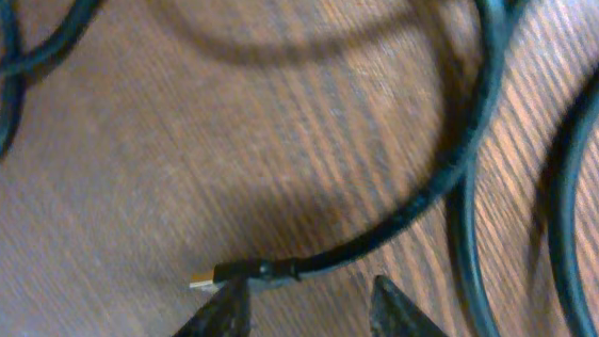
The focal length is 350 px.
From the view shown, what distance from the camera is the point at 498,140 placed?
0.286 ft

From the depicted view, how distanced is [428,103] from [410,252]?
0.044m

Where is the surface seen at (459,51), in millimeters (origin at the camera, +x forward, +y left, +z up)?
(85, -40, 29)

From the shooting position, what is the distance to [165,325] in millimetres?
151

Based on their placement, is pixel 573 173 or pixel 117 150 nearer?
pixel 573 173

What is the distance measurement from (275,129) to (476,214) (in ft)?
0.208

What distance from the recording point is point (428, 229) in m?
0.100

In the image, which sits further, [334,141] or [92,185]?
[92,185]

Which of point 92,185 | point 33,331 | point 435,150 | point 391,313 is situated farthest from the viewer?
point 33,331

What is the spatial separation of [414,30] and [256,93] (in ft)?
0.160

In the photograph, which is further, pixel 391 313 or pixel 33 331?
pixel 33 331

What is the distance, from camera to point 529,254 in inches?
3.62

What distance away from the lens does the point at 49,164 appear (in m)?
0.149

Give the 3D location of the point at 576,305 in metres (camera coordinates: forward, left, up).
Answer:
(0.088, -0.073, -0.036)

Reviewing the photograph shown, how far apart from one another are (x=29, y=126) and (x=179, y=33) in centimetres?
8.7

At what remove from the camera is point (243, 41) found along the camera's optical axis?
10.4cm

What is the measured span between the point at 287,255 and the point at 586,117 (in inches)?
3.64

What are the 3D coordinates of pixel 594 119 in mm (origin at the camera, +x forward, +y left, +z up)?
(77, -69, 11)

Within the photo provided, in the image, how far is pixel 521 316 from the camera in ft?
0.319

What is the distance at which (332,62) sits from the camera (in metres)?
0.097

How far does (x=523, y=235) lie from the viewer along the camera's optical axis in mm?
91

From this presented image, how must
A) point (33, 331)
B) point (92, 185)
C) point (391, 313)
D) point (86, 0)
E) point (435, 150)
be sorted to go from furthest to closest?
point (33, 331), point (92, 185), point (86, 0), point (435, 150), point (391, 313)
